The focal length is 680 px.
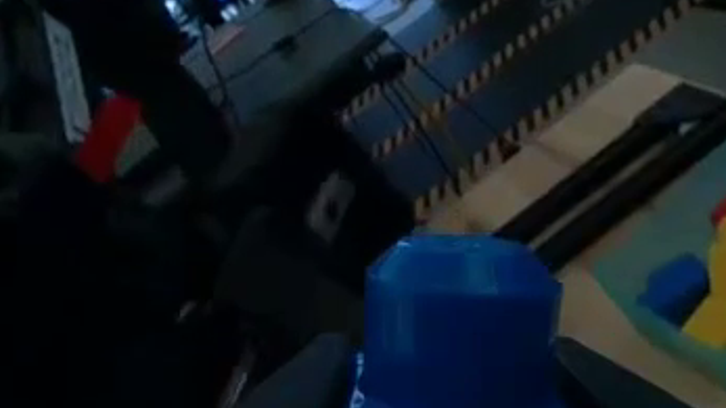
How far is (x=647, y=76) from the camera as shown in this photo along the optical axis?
71.5cm

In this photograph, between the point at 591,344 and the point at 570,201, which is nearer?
the point at 591,344

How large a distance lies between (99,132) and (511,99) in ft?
7.370

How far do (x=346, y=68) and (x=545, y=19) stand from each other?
7.040 feet

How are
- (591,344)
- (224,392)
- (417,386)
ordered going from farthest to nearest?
1. (591,344)
2. (224,392)
3. (417,386)

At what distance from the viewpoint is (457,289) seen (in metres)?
0.083

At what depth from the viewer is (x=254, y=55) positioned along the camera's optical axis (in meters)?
1.024

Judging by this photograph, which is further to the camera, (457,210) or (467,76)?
(467,76)

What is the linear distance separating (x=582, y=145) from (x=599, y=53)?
5.967ft

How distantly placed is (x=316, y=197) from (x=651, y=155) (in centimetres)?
49.4

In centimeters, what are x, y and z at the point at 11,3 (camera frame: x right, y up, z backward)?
(-18.2, 10.3, -36.4)

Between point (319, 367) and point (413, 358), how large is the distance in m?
0.014

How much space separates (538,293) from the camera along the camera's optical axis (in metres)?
0.085

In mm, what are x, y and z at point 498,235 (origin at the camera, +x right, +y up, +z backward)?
(131, -31, -652)

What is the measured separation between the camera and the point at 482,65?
9.125ft

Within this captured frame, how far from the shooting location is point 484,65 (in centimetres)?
276.8

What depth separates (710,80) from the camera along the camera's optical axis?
1921 millimetres

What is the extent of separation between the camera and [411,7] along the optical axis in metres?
3.688

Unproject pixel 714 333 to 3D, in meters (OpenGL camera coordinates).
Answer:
(0.226, -0.083, -0.424)

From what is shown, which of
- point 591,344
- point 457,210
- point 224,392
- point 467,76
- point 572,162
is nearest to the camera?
point 224,392

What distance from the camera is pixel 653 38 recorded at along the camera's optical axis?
2.250m

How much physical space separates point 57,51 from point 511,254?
327mm

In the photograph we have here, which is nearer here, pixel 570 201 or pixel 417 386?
pixel 417 386
